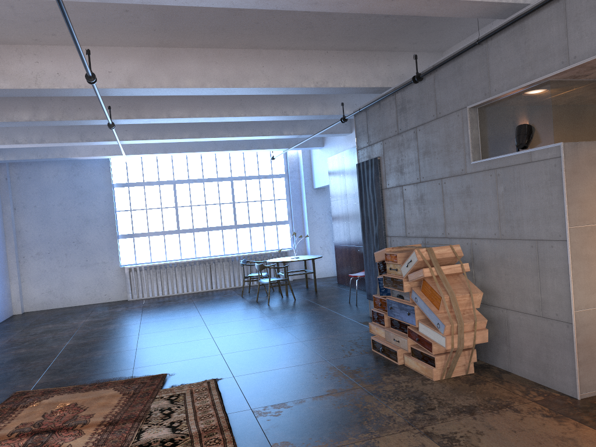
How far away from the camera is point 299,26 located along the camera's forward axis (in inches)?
240

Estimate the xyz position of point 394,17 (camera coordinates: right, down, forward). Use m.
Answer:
(0.87, -2.56, 6.08)

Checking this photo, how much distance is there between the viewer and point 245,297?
1182 centimetres

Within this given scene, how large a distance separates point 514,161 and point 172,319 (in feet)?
23.6

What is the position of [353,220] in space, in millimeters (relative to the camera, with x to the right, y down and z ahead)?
(743, -313, 11597)

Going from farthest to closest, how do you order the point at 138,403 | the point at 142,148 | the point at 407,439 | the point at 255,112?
1. the point at 142,148
2. the point at 255,112
3. the point at 138,403
4. the point at 407,439

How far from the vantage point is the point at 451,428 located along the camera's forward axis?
3951mm

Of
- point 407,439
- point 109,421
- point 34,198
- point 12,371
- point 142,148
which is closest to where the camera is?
point 407,439

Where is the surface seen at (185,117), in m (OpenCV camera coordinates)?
(-2.15, -1.89, 8.28)

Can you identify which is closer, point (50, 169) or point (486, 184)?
point (486, 184)

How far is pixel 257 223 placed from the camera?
14.4m

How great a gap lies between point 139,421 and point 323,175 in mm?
9528

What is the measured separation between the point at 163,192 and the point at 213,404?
9671 mm

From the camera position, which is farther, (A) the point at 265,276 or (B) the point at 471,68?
(A) the point at 265,276

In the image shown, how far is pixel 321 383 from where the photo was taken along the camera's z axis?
5.27 metres

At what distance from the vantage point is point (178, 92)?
670cm

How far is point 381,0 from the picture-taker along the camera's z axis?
14.2 ft

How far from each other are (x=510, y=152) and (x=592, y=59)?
49.7 inches

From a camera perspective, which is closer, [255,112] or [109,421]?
[109,421]

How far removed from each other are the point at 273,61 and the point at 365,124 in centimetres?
184

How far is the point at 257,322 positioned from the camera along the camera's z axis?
876 cm

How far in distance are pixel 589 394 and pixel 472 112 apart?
9.56 feet

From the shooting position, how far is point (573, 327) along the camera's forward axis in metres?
4.29
